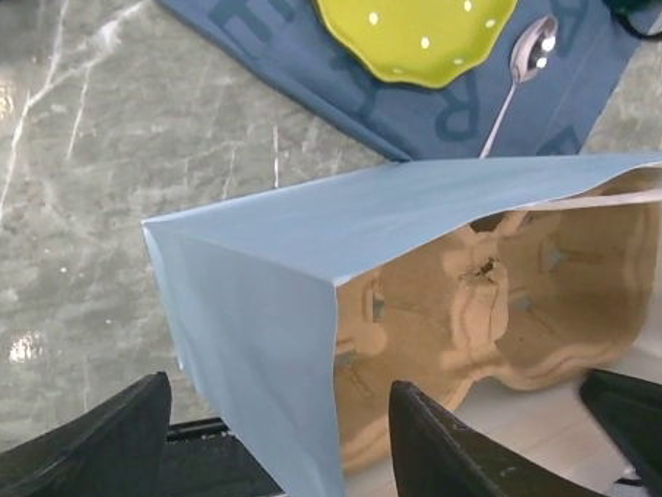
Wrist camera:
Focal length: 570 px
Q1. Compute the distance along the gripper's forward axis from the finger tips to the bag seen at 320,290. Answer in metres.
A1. 0.015 m.

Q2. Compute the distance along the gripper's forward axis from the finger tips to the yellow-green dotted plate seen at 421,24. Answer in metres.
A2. 0.369 m.

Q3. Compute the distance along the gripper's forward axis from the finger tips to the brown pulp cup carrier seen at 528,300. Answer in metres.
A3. 0.124 m.

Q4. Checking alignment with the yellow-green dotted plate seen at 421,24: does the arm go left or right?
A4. Right.

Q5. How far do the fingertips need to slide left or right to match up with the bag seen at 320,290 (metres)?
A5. Right: 0.011 m.

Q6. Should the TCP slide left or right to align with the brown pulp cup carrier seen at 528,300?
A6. Right.

